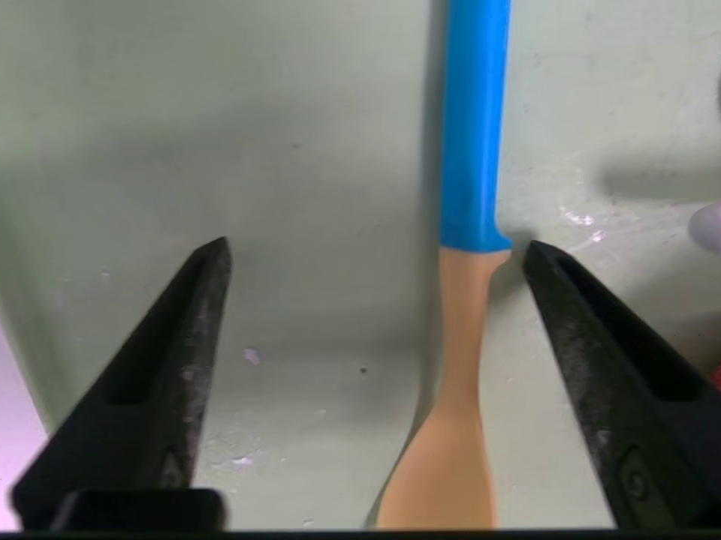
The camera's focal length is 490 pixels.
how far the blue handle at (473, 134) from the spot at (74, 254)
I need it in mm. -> 107 mm
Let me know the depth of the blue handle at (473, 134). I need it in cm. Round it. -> 11 cm
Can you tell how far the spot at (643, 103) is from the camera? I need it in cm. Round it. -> 12 cm
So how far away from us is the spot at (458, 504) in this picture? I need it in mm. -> 141 mm
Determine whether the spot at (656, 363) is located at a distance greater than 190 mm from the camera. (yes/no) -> no
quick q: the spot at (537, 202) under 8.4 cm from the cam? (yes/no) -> no
